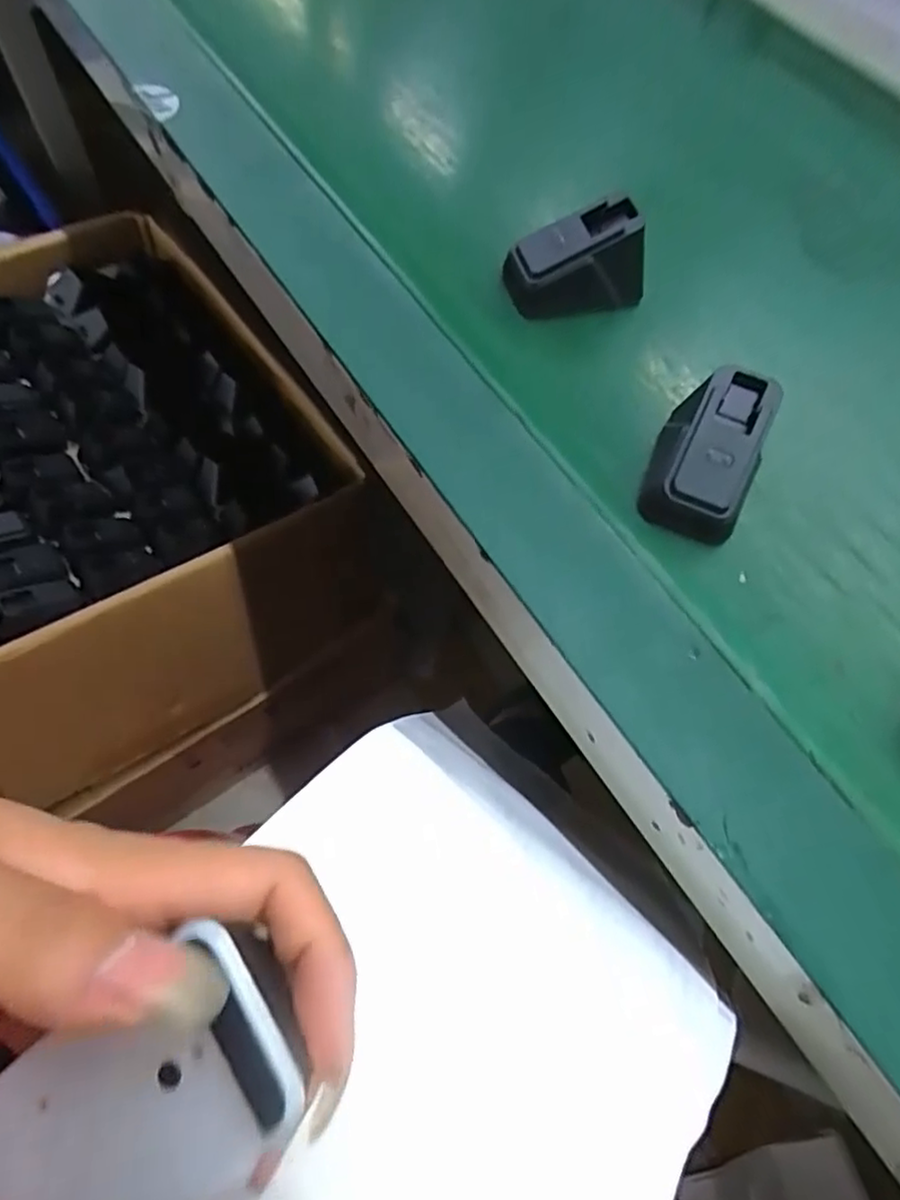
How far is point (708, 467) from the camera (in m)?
0.260
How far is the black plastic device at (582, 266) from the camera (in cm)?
33.0
